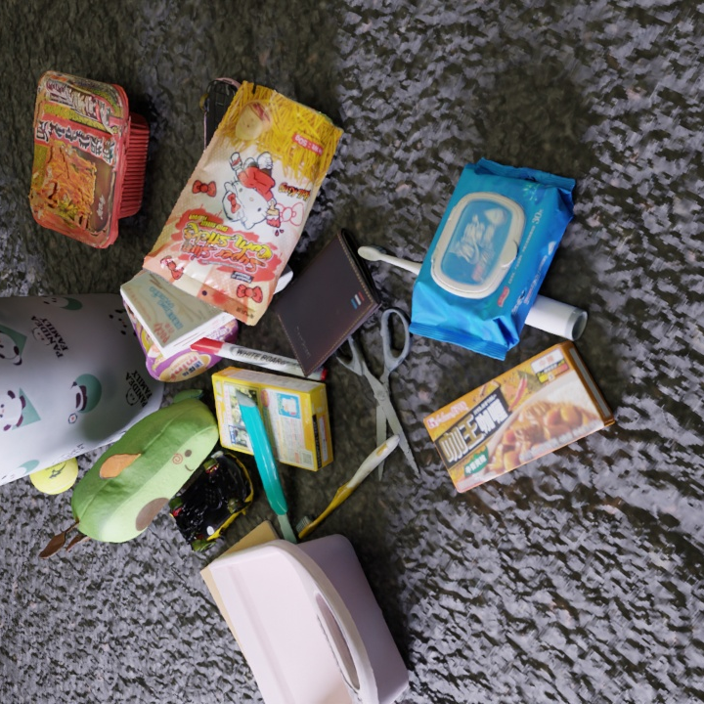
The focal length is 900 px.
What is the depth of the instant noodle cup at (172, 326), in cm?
98.4
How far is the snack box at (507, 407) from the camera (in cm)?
76.3
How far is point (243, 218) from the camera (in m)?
0.823
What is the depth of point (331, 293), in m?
0.866
